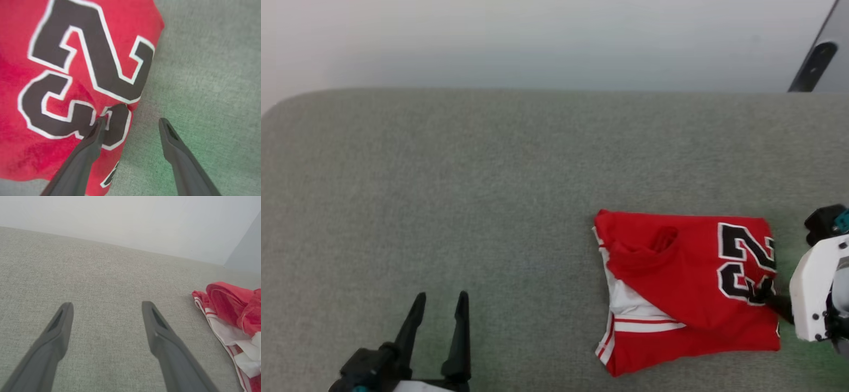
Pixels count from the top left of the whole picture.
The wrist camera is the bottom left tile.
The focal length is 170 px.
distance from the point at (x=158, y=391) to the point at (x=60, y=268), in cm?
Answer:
~21.9 cm
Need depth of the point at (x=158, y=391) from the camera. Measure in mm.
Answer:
~183 mm
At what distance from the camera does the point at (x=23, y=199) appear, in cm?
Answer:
~47.8 cm
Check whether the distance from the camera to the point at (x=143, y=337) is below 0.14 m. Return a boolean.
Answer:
false
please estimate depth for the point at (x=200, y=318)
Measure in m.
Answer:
~0.269 m
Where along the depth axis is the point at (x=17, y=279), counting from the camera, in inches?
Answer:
~9.1 in
